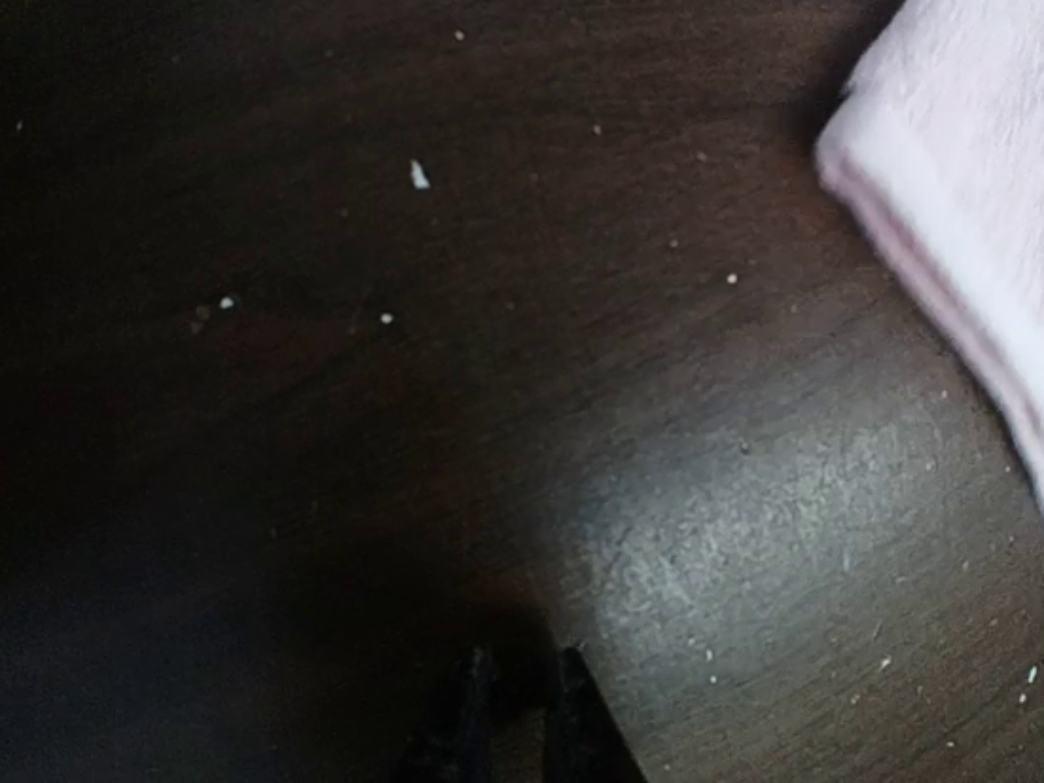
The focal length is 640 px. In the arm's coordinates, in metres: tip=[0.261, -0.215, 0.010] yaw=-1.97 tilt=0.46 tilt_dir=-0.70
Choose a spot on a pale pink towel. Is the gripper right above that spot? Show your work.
Pale pink towel: at (959, 148)
Going straight down, the gripper lands at: (514, 669)
Error right in the image ≈ 0.089 m
Error up in the image ≈ 0.093 m
Image right, in the arm's axes = (cos(yaw), sin(yaw)) = (cos(-1.97), sin(-1.97)) = (-0.389, -0.921)
Image up, in the arm's axes = (-sin(yaw), cos(yaw)) = (0.921, -0.389)
Move = error right · image right + error up · image up = 0.089 · (-0.389, -0.921) + 0.093 · (0.921, -0.389) = (0.051, -0.118) m
New position = tip + move = (0.261, -0.215) + (0.051, -0.118) = (0.312, -0.333) m
Length of the move = √(0.051² + (-0.118)²) = 0.129 m
Lined up (within 0.02 m)? 0.129 ≥ 0.02, so no
